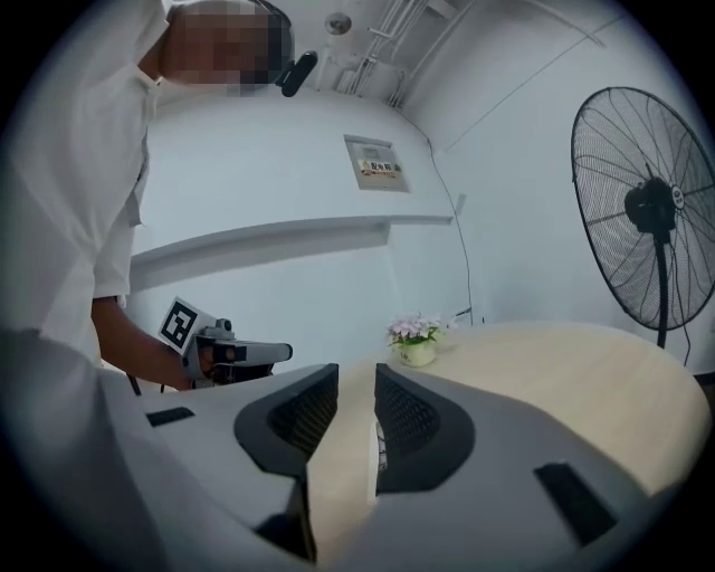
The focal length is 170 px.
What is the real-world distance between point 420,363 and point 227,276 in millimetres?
1027

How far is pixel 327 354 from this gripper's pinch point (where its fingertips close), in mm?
927

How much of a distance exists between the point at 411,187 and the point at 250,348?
1441mm

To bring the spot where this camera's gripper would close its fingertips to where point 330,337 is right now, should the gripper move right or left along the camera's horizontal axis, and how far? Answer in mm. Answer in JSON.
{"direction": "left", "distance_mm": 162}

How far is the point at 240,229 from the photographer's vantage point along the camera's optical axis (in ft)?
2.45

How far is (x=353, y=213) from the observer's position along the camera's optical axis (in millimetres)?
976

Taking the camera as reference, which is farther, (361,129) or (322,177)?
(361,129)

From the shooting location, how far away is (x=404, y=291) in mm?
1136

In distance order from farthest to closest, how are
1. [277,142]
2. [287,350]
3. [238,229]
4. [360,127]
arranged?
[360,127] → [277,142] → [238,229] → [287,350]

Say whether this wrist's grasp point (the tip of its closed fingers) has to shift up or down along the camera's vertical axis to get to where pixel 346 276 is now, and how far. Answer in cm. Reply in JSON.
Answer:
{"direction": "up", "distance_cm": 8.9}

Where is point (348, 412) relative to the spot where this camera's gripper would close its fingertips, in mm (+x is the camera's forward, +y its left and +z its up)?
(246, 19, -266)

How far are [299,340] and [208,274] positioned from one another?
65.0cm

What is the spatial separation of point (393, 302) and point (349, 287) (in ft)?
1.09

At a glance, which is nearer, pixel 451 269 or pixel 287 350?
pixel 287 350

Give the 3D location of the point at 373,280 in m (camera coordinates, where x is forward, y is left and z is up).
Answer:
(1.120, -0.099, 0.008)

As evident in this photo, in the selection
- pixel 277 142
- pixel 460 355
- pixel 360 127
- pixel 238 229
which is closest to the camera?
pixel 460 355

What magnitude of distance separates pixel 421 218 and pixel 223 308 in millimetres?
1456

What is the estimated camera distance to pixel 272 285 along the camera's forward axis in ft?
2.93

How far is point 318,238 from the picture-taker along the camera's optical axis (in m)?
1.03

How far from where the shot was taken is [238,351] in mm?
181

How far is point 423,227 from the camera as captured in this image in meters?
1.25

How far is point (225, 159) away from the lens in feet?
2.45

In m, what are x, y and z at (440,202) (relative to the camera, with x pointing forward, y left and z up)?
(1.300, -0.707, 0.687)

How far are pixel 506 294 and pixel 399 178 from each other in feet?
4.28

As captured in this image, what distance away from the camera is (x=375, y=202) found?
1053 mm

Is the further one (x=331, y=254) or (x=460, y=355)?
(x=331, y=254)

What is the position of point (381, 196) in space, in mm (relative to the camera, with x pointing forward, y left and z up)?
(1080, -155, 591)
